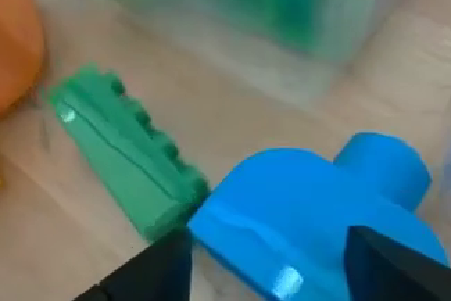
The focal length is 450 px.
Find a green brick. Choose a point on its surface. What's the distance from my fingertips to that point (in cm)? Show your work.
Where the fingertips would meet: pixel (267, 243), depth ≈ 10.9 cm
Green brick: pixel (126, 151), depth ≈ 12.8 cm
Ahead = object depth - fingertip depth = 12.8 - 10.9 = 1.9 cm
Right of the fingertips ≈ -3.8 cm
Down from the fingertips ≈ -2.3 cm
Total distance = √(ahead² + right² + down²) = √(1.9² + (-3.8)² + (-2.3)²) = 4.8 cm
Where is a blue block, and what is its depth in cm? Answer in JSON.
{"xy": [312, 242], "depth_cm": 11.0}
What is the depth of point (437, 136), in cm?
14.8
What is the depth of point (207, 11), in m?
0.185
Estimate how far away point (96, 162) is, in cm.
12.9
